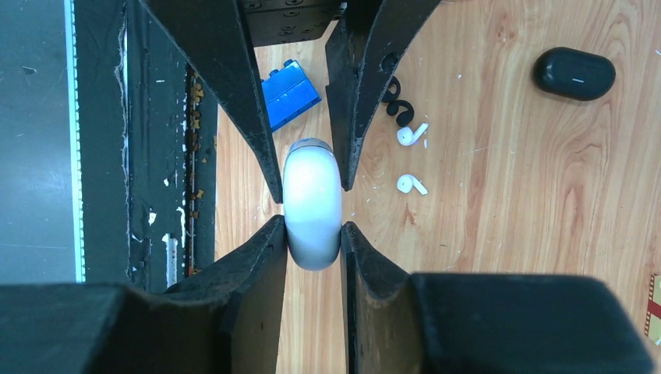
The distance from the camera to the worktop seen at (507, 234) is 33.4 cm.
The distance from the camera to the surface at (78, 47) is 34.0 cm.
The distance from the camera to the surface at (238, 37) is 9.4 cm.
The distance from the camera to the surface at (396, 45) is 11.1 cm.
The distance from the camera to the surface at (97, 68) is 34.1 cm.
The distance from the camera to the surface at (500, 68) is 31.3 cm.
